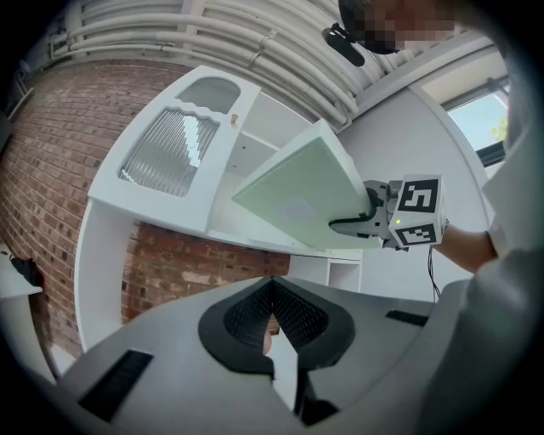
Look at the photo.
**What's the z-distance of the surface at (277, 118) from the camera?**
about 0.565 metres

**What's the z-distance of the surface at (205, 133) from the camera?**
about 0.283 metres

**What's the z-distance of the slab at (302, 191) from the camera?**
about 0.198 metres

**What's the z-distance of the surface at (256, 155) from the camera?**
about 0.440 metres

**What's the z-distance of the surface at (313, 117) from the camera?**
about 1.115 metres

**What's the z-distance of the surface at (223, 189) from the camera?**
about 0.533 metres

